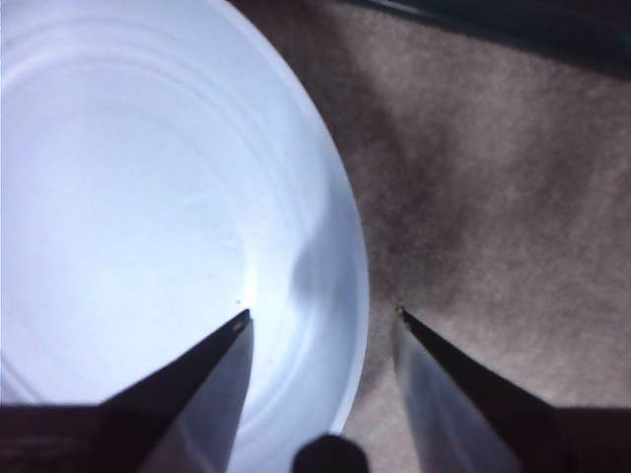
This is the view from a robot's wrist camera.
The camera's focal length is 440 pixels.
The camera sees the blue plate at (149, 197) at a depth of 16 centimetres.
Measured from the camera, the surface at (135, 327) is 17 centimetres away.
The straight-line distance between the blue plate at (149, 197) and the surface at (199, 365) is 8 centimetres.
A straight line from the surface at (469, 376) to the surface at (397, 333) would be 3 centimetres long.
